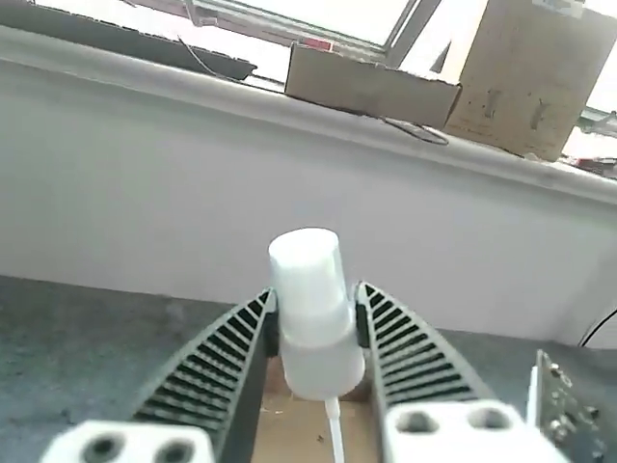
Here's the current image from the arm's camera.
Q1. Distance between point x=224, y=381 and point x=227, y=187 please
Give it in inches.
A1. roughly 16.8 inches

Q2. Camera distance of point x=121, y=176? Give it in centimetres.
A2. 47.8 centimetres.

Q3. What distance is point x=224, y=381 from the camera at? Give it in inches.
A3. Around 3.7 inches.

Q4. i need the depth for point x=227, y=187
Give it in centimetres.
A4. The camera is 50.5 centimetres from point x=227, y=187.

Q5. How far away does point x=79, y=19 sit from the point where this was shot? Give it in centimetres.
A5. 41.0 centimetres or so.

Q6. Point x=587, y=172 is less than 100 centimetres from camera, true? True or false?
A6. True

